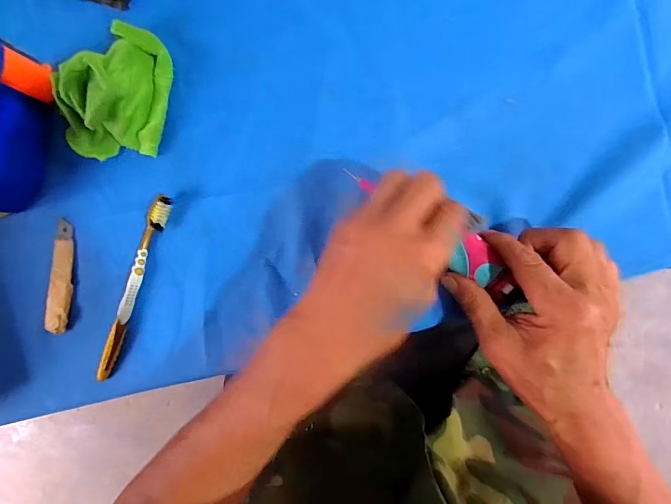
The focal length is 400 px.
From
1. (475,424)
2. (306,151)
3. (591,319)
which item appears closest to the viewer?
(591,319)

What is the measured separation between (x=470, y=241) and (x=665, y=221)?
6.14 inches

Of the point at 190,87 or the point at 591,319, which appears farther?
the point at 190,87

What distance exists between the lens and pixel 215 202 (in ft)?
1.18

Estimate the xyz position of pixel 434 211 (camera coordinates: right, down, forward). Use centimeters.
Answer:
(6.1, -2.5, 25.9)

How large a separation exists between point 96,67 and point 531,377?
1.379 ft

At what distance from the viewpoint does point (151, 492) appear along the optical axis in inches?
10.43

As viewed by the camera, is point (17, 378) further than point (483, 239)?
Yes

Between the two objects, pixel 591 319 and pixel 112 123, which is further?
pixel 112 123

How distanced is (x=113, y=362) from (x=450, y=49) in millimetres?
417

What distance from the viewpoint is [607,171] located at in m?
0.34

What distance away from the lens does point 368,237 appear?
24.6 centimetres

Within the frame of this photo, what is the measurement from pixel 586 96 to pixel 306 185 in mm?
238

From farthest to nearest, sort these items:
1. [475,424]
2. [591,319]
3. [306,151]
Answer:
[475,424] → [306,151] → [591,319]

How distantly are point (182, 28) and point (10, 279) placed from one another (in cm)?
30.3

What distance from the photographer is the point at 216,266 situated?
1.163 ft

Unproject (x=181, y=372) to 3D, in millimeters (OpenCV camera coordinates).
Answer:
(-146, 113, 358)

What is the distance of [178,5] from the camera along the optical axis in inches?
14.30

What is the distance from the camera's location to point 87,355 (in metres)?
0.36

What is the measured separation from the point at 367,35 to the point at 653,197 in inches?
10.51

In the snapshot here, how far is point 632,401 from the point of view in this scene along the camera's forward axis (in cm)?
92.4

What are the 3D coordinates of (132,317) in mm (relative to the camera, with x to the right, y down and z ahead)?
(-195, 63, 361)

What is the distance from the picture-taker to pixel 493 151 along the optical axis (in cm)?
34.6
